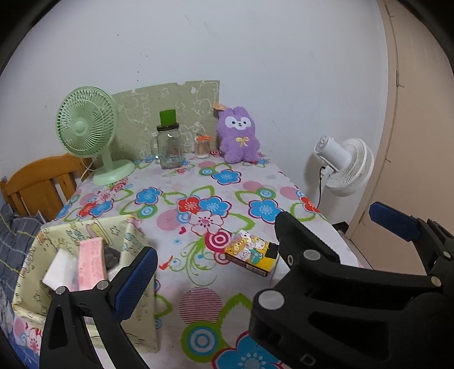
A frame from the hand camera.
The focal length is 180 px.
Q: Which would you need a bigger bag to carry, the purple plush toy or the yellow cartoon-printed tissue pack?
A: the purple plush toy
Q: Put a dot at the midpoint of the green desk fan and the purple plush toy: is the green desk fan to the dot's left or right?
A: left
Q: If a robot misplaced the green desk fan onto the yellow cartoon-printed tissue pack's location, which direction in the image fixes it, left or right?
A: left
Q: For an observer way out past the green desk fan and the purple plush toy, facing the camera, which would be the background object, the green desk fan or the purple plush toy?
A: the green desk fan
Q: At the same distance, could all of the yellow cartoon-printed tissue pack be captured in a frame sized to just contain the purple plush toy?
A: yes
